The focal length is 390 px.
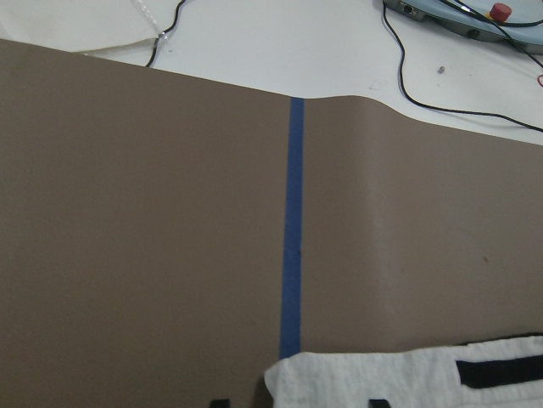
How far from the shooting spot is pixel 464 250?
0.798 feet

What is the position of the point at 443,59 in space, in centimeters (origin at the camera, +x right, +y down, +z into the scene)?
(24.8, -21.2, 57.1)

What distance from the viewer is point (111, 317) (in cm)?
18.4

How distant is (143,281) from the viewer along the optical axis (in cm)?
19.6

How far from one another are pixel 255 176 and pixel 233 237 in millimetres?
47

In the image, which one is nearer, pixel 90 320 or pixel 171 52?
pixel 90 320

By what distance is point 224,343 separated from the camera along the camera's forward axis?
0.611ft

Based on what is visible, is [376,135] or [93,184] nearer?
[93,184]

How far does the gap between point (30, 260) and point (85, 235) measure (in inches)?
1.06

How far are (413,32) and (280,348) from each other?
0.567 metres

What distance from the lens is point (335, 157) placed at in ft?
0.881

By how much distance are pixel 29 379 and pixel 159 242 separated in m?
0.082

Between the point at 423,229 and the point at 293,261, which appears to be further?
the point at 423,229

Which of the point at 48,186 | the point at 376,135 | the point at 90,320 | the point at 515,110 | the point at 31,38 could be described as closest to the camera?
the point at 90,320

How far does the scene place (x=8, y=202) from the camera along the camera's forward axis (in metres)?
0.207

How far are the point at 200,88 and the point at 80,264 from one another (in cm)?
15.1

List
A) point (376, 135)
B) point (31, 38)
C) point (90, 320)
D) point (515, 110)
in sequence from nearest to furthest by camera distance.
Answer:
point (90, 320), point (376, 135), point (31, 38), point (515, 110)

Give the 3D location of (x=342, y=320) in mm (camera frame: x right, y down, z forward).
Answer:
(36, 58, 203)

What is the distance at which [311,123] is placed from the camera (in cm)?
28.4

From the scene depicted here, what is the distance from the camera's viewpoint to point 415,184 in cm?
26.8

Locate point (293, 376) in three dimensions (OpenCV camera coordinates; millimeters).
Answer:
(9, 73, 170)

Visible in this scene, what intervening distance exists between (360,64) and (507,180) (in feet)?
0.979

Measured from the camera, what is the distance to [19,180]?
0.216m
